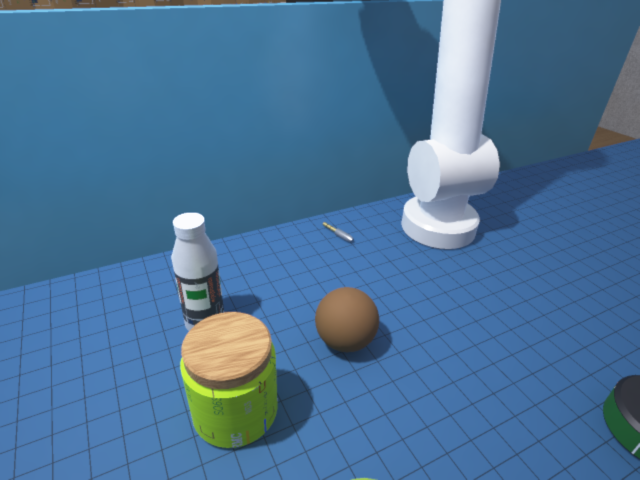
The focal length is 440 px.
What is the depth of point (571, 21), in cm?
96.3
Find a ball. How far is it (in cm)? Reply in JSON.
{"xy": [347, 319], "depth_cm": 44.6}
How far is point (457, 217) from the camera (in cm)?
65.1
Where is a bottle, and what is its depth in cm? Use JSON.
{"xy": [196, 270], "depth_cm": 44.7}
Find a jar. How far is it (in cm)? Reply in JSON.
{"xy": [230, 378], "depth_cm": 33.9}
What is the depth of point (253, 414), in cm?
37.1
